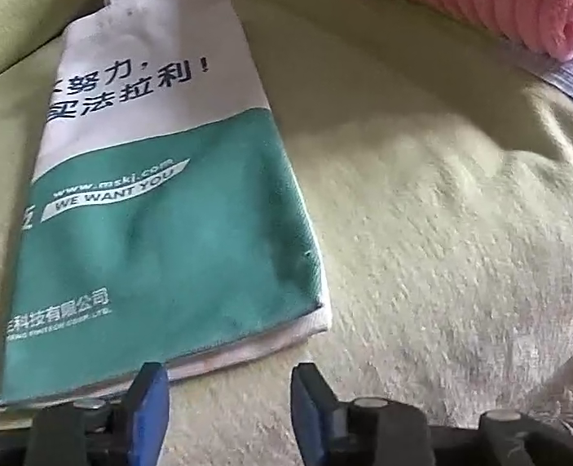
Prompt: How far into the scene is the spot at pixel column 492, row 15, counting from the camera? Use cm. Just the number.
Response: 35.6

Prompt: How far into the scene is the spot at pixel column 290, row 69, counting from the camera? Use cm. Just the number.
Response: 43.9

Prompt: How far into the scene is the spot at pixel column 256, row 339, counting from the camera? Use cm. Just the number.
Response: 27.3

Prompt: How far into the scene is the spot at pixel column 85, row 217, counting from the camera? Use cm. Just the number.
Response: 33.0

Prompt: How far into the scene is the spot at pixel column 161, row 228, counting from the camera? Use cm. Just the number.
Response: 30.9

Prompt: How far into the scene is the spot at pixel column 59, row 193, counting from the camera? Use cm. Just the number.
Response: 35.3

